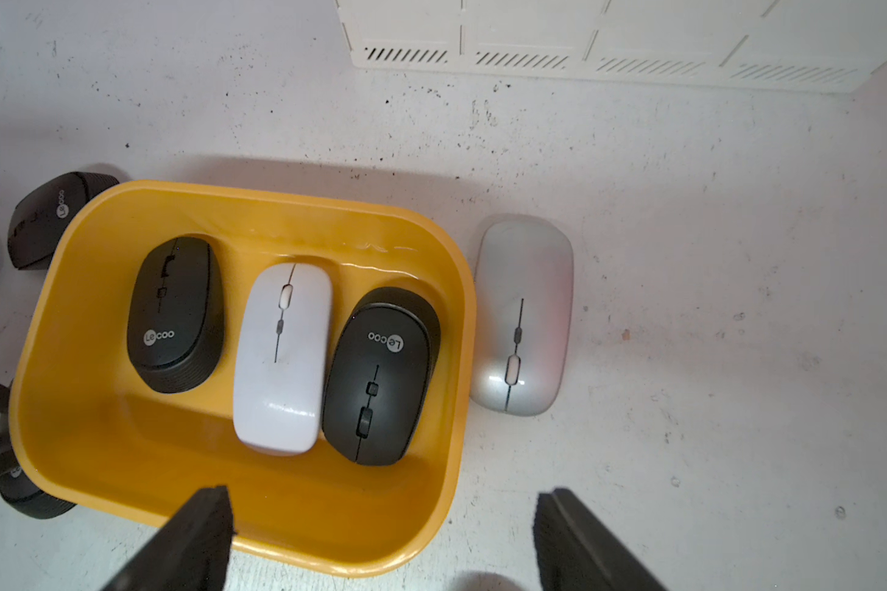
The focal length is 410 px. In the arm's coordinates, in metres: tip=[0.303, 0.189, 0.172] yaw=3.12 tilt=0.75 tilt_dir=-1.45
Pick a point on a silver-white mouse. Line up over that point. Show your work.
Silver-white mouse: pixel (526, 251)
Going straight down, the gripper lands at: (429, 446)
Gap right in the image ≈ 0.063 m
Gap up in the image ≈ 0.108 m
Image right, in the arm's axes = (cos(yaw), sin(yaw)) = (cos(3.12), sin(3.12)) = (-1.000, 0.022)
Image up, in the arm's axes = (-sin(yaw), cos(yaw)) = (-0.022, -1.000)
Move = gap right · image right + gap up · image up = 0.063 · (-1.000, 0.022) + 0.108 · (-0.022, -1.000) = (-0.065, -0.107) m
New position = tip + move = (0.303, 0.189) + (-0.065, -0.107) = (0.238, 0.082) m
Length of the move = √((-0.065)² + (-0.107)²) = 0.125 m
Lined up before moving (within 0.02 m)? 0.125 ≥ 0.02, so no
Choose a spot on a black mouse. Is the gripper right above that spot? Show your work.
Black mouse: pixel (388, 345)
Going straight down, the gripper lands at: (429, 446)
Gap right in the image ≈ -0.021 m
Gap up in the image ≈ 0.053 m
Image right, in the arm's axes = (cos(yaw), sin(yaw)) = (cos(3.12), sin(3.12)) = (-1.000, 0.022)
Image up, in the arm's axes = (-sin(yaw), cos(yaw)) = (-0.022, -1.000)
Move = gap right · image right + gap up · image up = -0.021 · (-1.000, 0.022) + 0.053 · (-0.022, -1.000) = (0.020, -0.053) m
New position = tip + move = (0.303, 0.189) + (0.020, -0.053) = (0.323, 0.136) m
Length of the move = √(0.020² + (-0.053)²) = 0.057 m
Lined up (within 0.02 m)? 0.057 ≥ 0.02, so no
